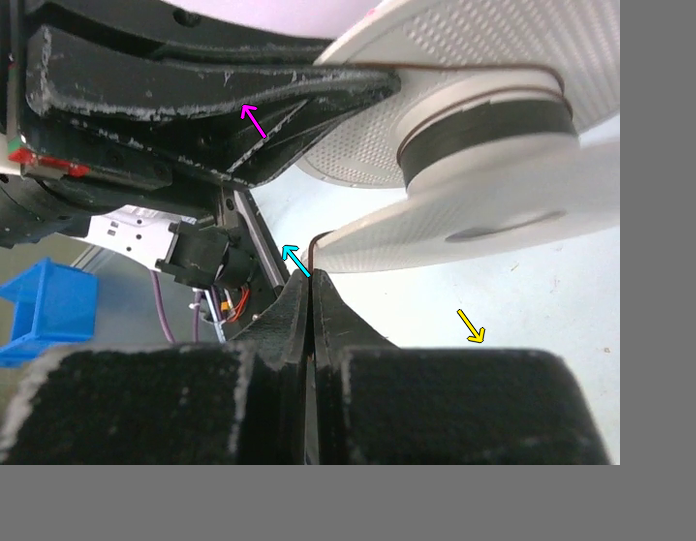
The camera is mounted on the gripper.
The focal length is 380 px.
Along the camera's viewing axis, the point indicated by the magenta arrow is 137 millimeters out.
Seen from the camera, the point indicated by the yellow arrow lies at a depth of 391 millimeters.
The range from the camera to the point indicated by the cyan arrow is 571 millimeters.
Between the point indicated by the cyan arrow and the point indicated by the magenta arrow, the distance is 441 millimeters.
